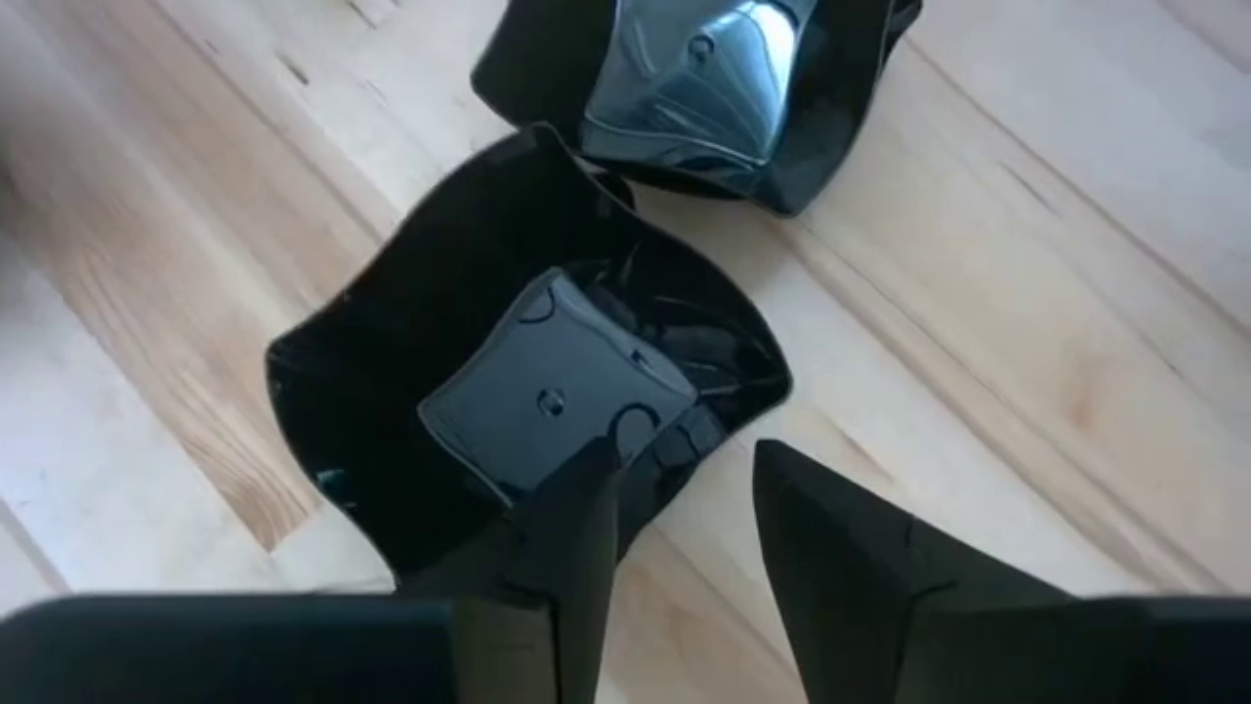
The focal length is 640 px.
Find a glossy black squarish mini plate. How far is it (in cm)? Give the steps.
Location: (706, 94)
Endpoints: (491, 107), (868, 107)
Size in the image = 868 − 491 = 377 px
Real size ≈ 9.3 cm
Depth = focal length × real size / size in the image = 640 × 9.3 / 377 = 15.8 cm
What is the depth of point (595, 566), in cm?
8.0
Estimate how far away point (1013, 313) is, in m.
0.175
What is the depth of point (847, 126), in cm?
15.9
